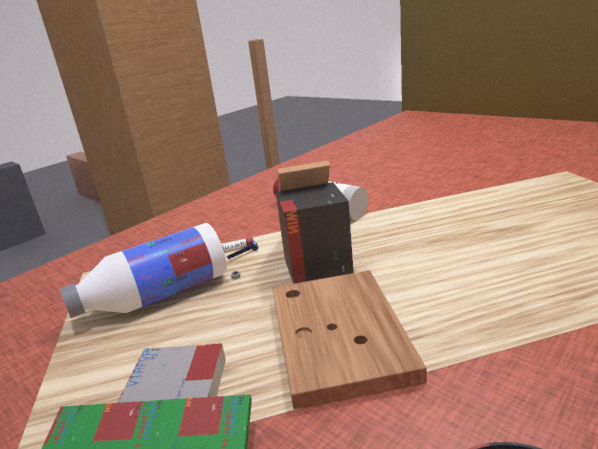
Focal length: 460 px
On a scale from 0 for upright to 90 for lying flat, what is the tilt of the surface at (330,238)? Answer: About 0°.
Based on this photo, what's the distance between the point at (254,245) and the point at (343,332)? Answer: About 20.0 cm.
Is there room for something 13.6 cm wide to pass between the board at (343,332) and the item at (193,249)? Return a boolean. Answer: False
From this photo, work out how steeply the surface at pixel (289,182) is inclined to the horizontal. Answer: About 59°.
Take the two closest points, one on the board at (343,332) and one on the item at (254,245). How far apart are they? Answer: About 9.9 cm.
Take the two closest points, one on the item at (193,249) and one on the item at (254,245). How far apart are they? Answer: About 1.7 cm.
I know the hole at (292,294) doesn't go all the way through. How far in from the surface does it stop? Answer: About 0.7 cm.
